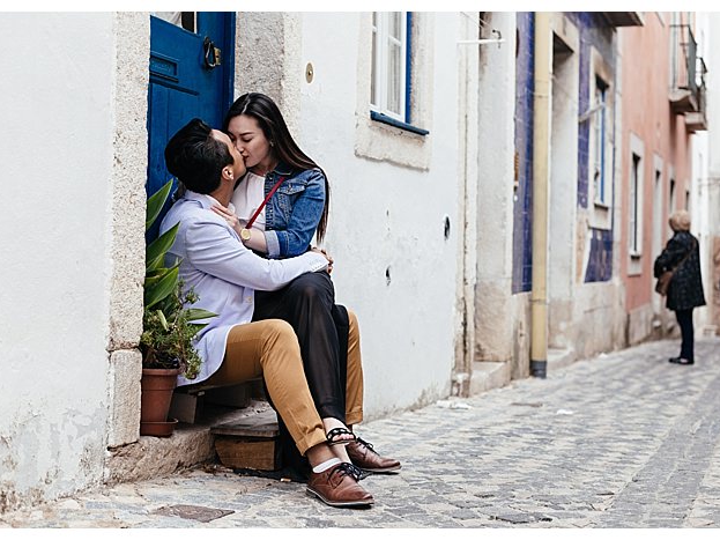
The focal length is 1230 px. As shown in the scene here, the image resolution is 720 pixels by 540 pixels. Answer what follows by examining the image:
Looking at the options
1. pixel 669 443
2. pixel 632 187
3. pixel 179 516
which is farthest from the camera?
pixel 632 187

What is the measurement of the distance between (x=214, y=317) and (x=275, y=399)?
1.63 feet

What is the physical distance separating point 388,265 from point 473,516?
297cm

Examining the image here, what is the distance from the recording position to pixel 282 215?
523cm

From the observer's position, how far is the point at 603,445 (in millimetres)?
6599

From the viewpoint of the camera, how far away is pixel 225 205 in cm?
514

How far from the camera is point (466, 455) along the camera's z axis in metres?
6.01

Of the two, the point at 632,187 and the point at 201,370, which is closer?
the point at 201,370

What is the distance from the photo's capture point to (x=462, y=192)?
8688 mm

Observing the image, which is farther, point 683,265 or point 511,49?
point 683,265

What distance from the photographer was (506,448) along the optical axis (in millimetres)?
6340

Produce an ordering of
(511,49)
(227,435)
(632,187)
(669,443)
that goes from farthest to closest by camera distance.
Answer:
(632,187), (511,49), (669,443), (227,435)

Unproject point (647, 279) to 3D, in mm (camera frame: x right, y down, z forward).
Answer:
(4432, 142, 18859)

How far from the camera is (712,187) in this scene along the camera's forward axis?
29176 mm

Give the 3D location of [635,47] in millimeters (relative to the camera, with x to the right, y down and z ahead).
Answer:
(3847, -3104, 17131)

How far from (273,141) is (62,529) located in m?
2.03

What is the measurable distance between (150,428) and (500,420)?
10.8 ft

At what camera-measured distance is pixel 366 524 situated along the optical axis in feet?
13.9

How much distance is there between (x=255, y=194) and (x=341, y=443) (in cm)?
122

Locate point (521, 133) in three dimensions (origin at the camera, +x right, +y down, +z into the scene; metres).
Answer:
(1.40, -1.18, 10.64)

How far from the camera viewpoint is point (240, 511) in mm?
4302

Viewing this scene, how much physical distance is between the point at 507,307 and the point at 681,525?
5651 millimetres
